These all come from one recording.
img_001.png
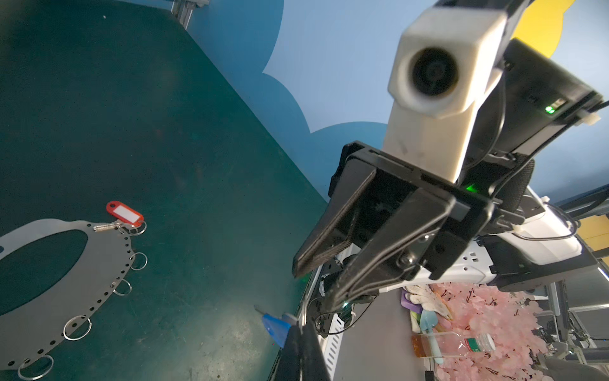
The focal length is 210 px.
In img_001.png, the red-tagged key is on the left.
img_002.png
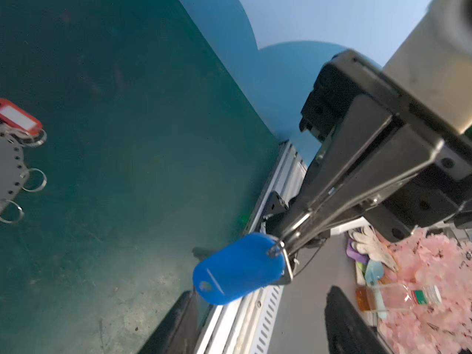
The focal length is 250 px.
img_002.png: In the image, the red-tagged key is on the left.
